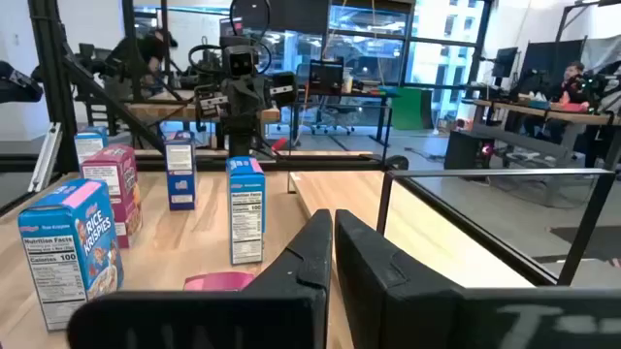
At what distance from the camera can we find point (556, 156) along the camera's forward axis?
9.180 ft

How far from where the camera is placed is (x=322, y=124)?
3644 millimetres

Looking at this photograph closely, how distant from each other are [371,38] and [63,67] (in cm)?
375.0

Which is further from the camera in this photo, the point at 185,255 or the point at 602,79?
the point at 602,79

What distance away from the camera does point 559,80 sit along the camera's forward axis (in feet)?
9.803

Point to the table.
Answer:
(177, 112)

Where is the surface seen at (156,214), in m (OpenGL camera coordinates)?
(-0.218, -0.060, -0.451)

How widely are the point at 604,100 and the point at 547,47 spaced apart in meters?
0.795

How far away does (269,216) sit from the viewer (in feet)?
1.545

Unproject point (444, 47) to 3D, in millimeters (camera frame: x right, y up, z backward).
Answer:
(1777, 1643, -4109)

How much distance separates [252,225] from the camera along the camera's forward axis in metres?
0.358

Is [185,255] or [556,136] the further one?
[556,136]

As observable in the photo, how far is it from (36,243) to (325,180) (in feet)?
1.159

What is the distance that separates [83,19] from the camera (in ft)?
9.835

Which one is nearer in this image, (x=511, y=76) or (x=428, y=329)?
(x=428, y=329)

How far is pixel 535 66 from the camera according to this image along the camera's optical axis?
318.9cm

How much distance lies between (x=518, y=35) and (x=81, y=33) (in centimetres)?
466.5

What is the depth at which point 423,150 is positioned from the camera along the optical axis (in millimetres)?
3549
